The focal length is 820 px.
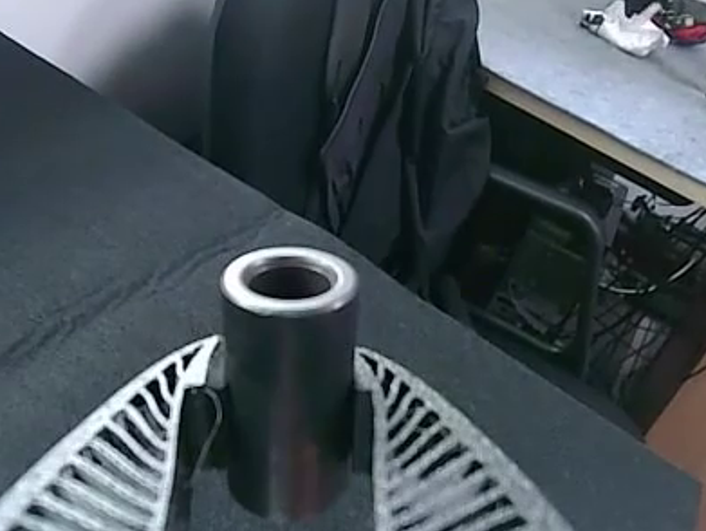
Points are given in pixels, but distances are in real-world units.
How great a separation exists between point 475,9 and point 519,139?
7.70 inches

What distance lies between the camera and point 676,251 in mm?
1468

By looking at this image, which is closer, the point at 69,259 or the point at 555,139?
the point at 69,259

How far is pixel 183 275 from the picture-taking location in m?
0.470

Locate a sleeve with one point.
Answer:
[286,306]

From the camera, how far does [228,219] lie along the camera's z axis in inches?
21.22

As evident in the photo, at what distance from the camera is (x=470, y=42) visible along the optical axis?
1.009 m

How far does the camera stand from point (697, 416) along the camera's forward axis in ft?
3.829

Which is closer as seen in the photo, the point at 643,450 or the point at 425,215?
the point at 643,450

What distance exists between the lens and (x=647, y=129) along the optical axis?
1.085 metres

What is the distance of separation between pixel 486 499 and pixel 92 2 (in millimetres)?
743

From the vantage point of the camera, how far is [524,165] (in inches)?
44.89

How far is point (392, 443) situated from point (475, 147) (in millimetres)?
961

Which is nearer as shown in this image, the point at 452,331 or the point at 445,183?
the point at 452,331

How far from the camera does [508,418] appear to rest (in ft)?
1.554

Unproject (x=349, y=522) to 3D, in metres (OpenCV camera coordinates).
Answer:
(-0.002, 0.113, 0.366)

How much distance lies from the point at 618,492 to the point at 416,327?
0.145m

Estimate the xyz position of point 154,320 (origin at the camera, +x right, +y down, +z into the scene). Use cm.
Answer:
(-10.5, 2.9, 42.9)
